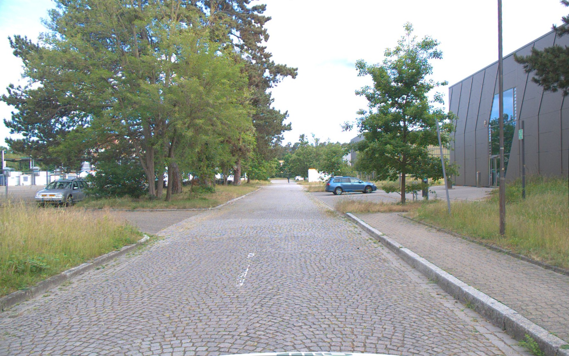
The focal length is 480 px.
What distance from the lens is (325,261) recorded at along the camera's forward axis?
359 inches

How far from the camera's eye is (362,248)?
10638mm

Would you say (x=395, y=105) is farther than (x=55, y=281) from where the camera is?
Yes

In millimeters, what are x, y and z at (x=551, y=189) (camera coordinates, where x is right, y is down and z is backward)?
(12294, 637, -22434)

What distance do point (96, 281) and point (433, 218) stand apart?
9623 mm

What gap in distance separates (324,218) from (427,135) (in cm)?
579

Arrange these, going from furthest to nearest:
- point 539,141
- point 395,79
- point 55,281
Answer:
point 539,141 > point 395,79 > point 55,281

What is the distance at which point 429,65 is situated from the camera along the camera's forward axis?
2059 centimetres

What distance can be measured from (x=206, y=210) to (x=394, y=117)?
10229mm

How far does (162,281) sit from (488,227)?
7365 mm

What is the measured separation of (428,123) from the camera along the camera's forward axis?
771 inches

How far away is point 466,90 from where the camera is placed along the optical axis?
150 feet

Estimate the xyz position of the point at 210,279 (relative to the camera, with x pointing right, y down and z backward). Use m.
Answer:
(-1.20, 1.51, -7.31)

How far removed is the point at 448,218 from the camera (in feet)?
42.7

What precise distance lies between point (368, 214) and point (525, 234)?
880cm

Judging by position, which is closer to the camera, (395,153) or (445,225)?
(445,225)

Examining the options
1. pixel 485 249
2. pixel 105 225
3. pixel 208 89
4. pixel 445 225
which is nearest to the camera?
pixel 485 249

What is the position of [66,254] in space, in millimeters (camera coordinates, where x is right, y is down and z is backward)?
(-4155, 1419, -8928)

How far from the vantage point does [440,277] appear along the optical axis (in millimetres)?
7410

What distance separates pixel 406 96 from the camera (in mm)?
21000

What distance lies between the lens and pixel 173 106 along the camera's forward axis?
25.9m

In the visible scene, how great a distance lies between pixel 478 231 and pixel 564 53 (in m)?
6.53

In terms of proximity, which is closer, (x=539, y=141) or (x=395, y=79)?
(x=395, y=79)
